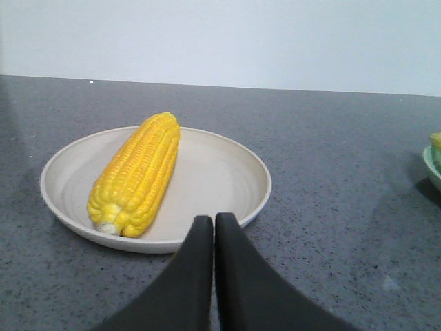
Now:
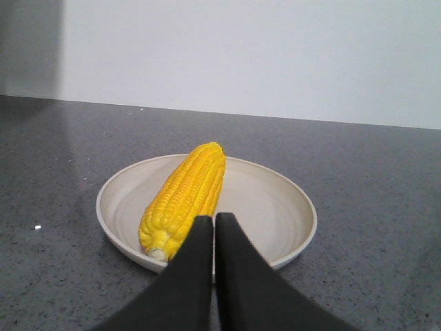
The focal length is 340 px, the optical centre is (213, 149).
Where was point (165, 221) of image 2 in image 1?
[114, 193]
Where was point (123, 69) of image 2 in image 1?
[69, 39]
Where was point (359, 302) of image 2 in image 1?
[312, 259]
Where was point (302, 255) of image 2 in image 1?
[257, 219]
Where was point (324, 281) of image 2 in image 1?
[280, 242]
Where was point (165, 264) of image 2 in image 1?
[118, 238]
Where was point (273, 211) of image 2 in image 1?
[230, 178]
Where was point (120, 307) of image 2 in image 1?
[71, 285]
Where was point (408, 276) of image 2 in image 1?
[358, 232]
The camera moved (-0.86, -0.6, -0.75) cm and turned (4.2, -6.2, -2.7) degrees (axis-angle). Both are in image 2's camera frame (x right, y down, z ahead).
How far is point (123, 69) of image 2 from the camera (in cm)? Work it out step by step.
Match in image 1: (69, 39)
Lens distortion: small
Corrected for the turn = (69, 39) rotated by (-4.2, 6.2, 2.7) degrees = (117, 64)
Shift in x = 117 - 123 = -6 px, too small to triangulate
Estimated depth ~ 64.3 cm
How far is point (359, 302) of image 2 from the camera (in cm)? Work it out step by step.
Match in image 1: (312, 259)
Lens distortion: small
Corrected for the turn = (312, 259) rotated by (-4.2, 6.2, 2.7) degrees = (350, 298)
Shift in x = 350 - 359 = -9 px, too small to triangulate
Estimated depth ~ 24.7 cm
